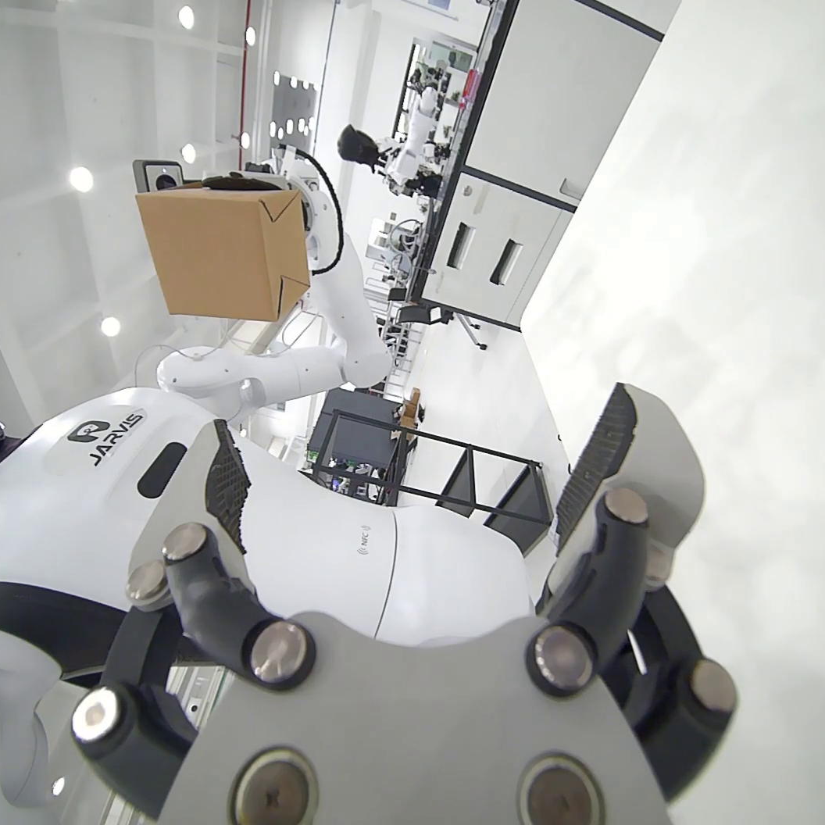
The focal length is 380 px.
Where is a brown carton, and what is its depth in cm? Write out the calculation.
Position in the image: (227, 253)
Opposite edges: (223, 191), (223, 317)
Apparent size = 317 - 191 = 126 px
Physical size: about 8.2 cm
Depth = focal length * physical size / apparent size = 380 * 8.2 / 126 = 24.7 cm
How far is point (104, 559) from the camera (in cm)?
30.6
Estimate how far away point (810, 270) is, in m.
0.255
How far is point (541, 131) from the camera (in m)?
0.795
